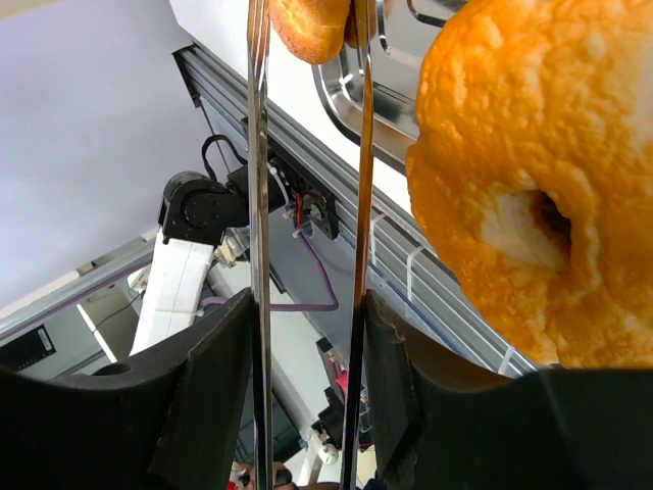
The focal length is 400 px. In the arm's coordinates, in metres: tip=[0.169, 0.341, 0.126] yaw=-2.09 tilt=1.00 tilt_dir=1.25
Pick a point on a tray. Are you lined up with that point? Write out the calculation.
Tray: at (409, 25)
Going straight down, the gripper lands at: (435, 221)
Gap right in the picture ~ -0.080 m
Gap up in the picture ~ 0.031 m
Picture right, in the arm's axes = (cos(yaw), sin(yaw)) = (cos(-2.09), sin(-2.09)) = (-0.496, -0.868)
Picture up, in the arm's axes = (-sin(yaw), cos(yaw)) = (0.868, -0.496)
Move = gap right * picture right + gap up * picture up = -0.080 * (-0.496, -0.868) + 0.031 * (0.868, -0.496) = (0.067, 0.054) m
Goal = tip + move = (0.169, 0.341) + (0.067, 0.054) = (0.236, 0.395) m
Distance to move = sqrt(0.067**2 + 0.054**2) = 0.086 m
Lined up (within 0.02 m)? 0.086 >= 0.02, so no
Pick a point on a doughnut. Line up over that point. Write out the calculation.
Doughnut: at (309, 26)
Going straight down, the gripper lands at: (435, 221)
Gap right in the picture ~ -0.127 m
Gap up in the picture ~ 0.014 m
Picture right, in the arm's axes = (cos(yaw), sin(yaw)) = (cos(-2.09), sin(-2.09)) = (-0.496, -0.868)
Picture up, in the arm's axes = (-sin(yaw), cos(yaw)) = (0.868, -0.496)
Move = gap right * picture right + gap up * picture up = -0.127 * (-0.496, -0.868) + 0.014 * (0.868, -0.496) = (0.075, 0.103) m
Goal = tip + move = (0.169, 0.341) + (0.075, 0.103) = (0.244, 0.444) m
Distance to move = sqrt(0.075**2 + 0.103**2) = 0.127 m
Already lined up (within 0.02 m)? 0.127 >= 0.02, so no
